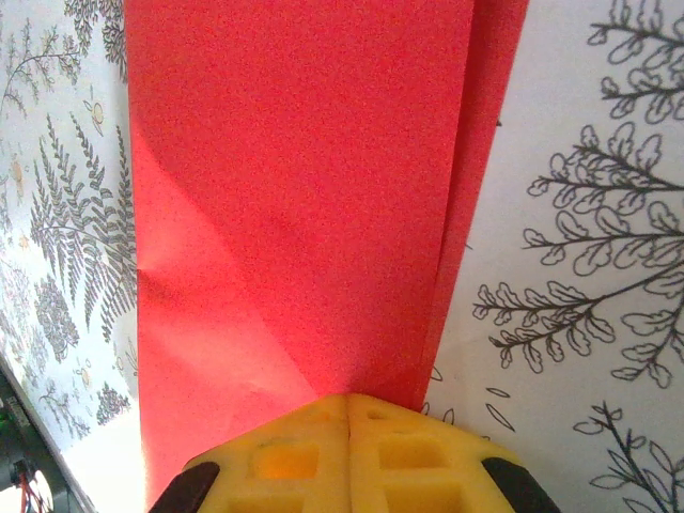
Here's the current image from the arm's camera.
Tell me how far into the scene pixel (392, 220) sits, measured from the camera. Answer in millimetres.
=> 76
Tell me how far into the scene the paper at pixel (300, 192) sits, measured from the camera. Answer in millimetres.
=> 89
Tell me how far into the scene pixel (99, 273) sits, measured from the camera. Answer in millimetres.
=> 180
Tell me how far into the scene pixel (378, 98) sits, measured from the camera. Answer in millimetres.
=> 73
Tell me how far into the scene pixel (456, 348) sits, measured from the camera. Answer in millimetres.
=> 74
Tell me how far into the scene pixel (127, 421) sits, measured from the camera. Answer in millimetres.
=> 192
